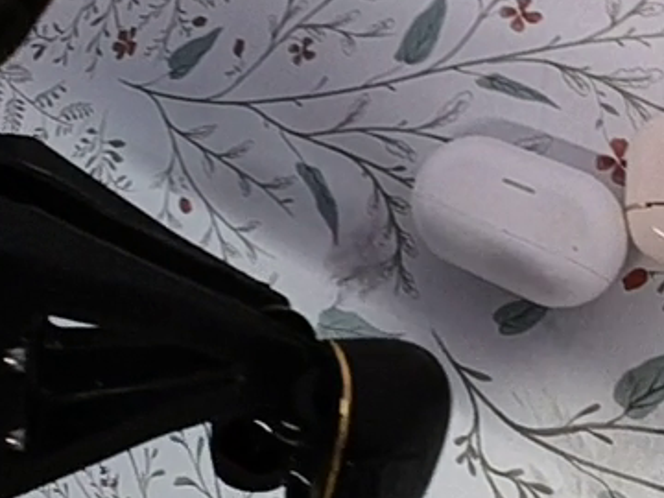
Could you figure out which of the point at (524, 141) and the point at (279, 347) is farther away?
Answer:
the point at (524, 141)
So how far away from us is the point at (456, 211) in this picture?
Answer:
approx. 7.0 inches
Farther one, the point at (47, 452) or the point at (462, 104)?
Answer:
the point at (462, 104)
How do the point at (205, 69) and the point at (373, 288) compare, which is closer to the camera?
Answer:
the point at (373, 288)
